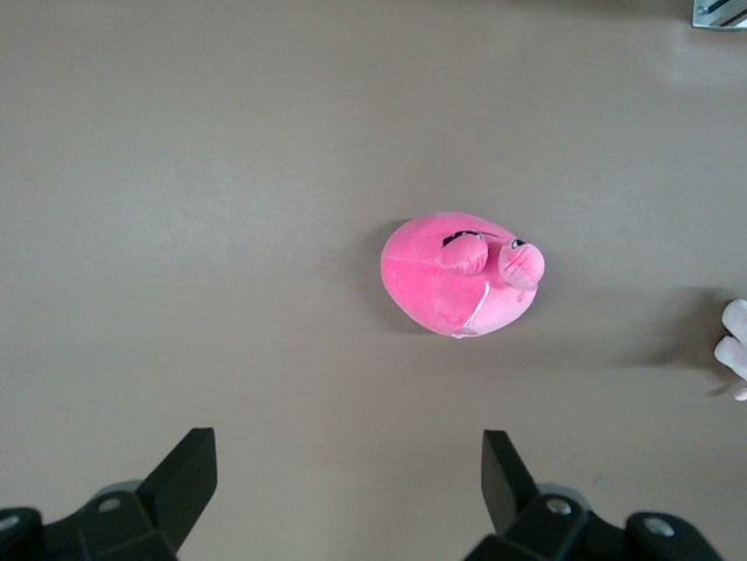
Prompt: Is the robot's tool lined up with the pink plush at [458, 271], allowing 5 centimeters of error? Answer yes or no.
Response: No.

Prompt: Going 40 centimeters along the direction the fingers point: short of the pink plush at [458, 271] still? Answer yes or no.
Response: No.

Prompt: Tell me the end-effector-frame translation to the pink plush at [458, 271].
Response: 9.1 centimeters right, 5.0 centimeters up and 29.5 centimeters forward.

